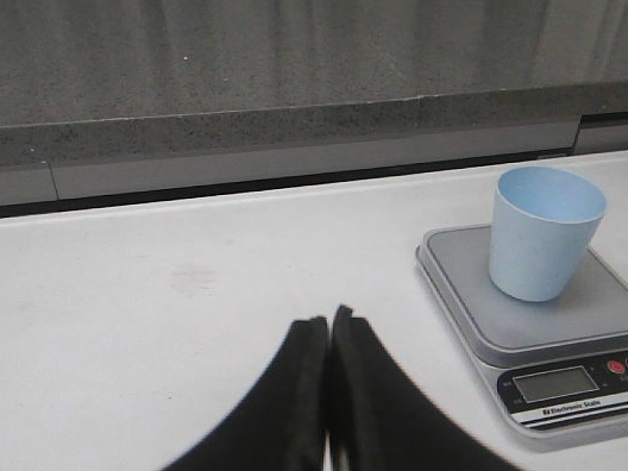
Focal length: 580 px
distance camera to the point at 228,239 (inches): 22.1
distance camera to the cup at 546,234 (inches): 15.4
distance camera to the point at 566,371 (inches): 16.0
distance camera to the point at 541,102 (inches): 25.4
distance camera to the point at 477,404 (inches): 16.1
